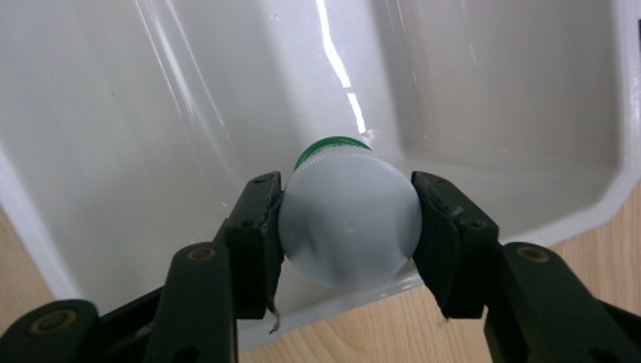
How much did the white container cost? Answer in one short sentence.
I can't tell the container's price from this photo.

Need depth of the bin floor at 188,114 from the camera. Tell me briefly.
0.202 meters or so.

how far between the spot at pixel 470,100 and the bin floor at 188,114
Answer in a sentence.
That's roughly 0.167 meters.

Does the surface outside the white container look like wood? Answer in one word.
Yes

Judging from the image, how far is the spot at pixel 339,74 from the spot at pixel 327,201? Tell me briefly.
Around 0.140 meters, point to point.

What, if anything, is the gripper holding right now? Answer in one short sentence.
It is holding a round object with a pale grey, smooth circular face and a bit of green behind it.

